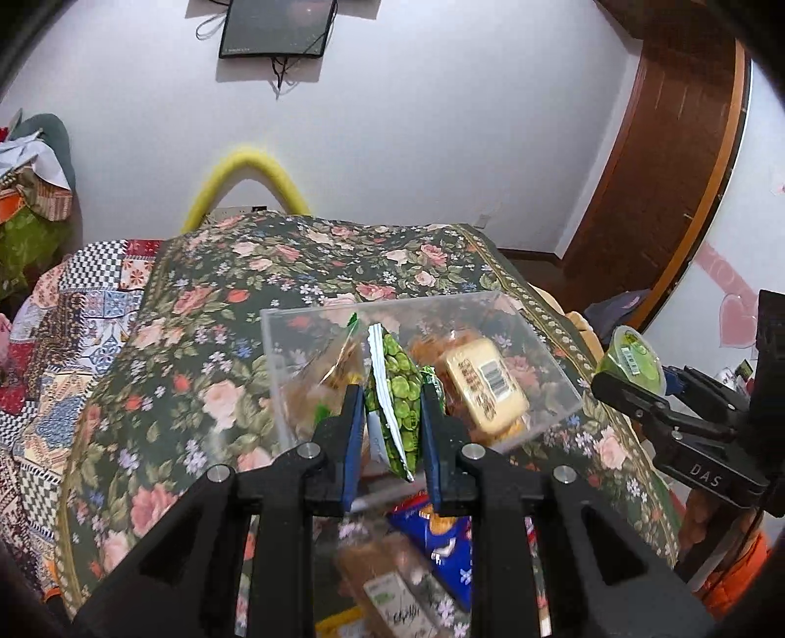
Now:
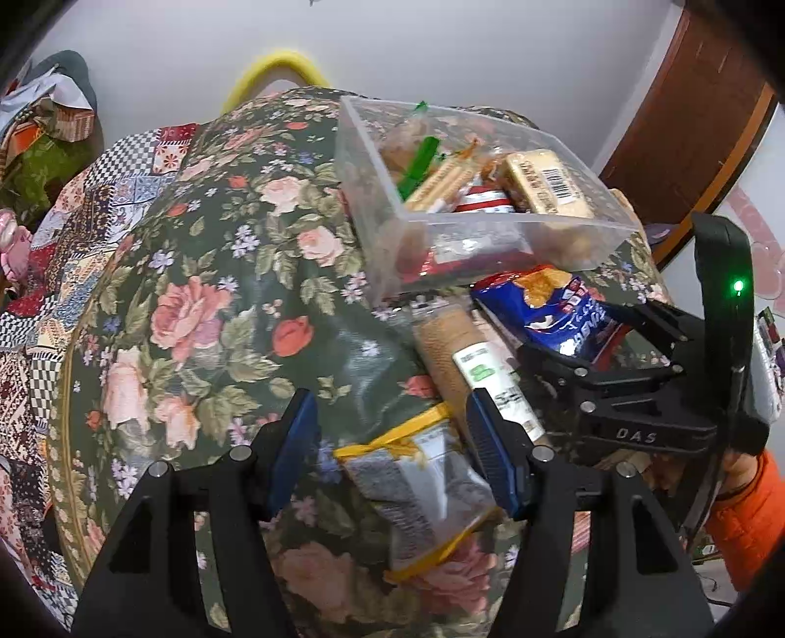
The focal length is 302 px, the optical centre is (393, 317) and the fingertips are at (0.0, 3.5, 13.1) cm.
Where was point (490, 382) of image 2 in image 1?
[390, 604]
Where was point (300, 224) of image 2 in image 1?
[239, 445]
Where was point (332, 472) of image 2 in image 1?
out of view
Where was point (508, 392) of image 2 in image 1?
[404, 611]
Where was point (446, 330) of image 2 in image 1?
[360, 562]
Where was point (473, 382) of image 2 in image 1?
[376, 604]
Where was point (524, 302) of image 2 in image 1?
[430, 531]
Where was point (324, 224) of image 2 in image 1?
[260, 444]
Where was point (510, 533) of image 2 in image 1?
out of view
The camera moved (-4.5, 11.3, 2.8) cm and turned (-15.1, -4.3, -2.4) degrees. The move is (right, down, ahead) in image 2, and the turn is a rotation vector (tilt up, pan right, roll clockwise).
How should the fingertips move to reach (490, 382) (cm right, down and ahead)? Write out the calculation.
In image 1: (390, 604)
Lens distortion: too large to triangulate
Depth ~ 14.1 cm
Right of the camera ~ 4.8 cm
Down from the camera ~ 3.2 cm
From the fingertips = (right, down, depth) - fingertips = (4.8, 3.2, 14.1) - (0.0, 3.5, 13.1) = (4.8, -0.3, 1.0) cm
If I closed now, would that point be between the fingertips? maybe
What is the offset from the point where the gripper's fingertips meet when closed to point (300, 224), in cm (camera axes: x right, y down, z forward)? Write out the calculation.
In image 1: (239, 445)
Lens distortion: too large to triangulate
Depth ~ 21.8 cm
Right of the camera ~ -7.2 cm
Down from the camera ~ -7.2 cm
From the fingertips = (right, down, depth) - fingertips = (-7.2, -7.2, 21.8) - (0.0, 3.5, 13.1) = (-7.2, -10.7, 8.7) cm
If I closed now, would that point be between the fingertips? no
